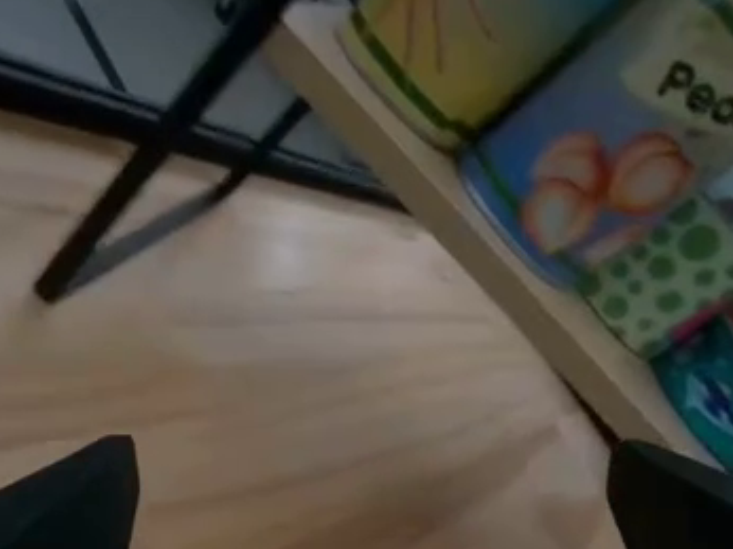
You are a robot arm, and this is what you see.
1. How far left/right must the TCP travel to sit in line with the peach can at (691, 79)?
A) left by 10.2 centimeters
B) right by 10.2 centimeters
B
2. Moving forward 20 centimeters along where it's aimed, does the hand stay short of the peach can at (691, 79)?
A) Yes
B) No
B
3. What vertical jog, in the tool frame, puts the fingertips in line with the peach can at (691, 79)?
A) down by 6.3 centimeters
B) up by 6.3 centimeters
B
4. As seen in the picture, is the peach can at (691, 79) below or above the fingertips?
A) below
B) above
B
